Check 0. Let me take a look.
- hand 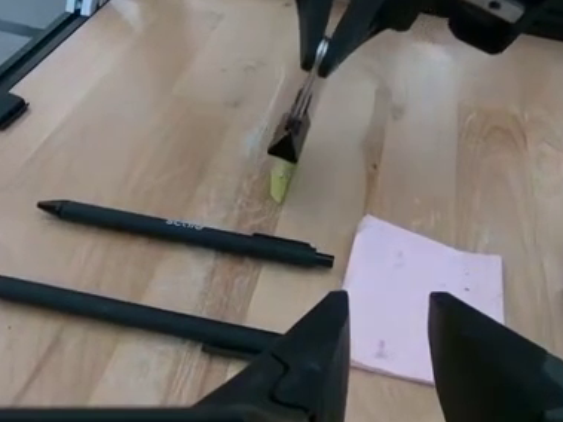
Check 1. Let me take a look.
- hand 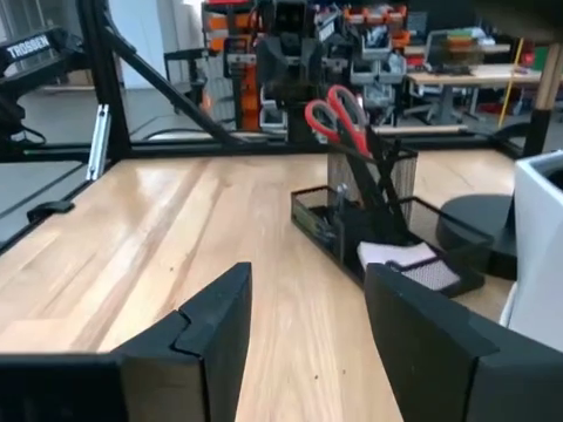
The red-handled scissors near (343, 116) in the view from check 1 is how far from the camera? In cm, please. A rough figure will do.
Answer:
45 cm
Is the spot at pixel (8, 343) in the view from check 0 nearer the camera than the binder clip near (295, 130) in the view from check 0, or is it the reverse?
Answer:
The spot at pixel (8, 343) in the view from check 0
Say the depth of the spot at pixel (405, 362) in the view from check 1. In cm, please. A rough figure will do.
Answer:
8 cm
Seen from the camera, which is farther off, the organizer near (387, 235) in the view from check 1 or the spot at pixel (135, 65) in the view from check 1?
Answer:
The spot at pixel (135, 65) in the view from check 1
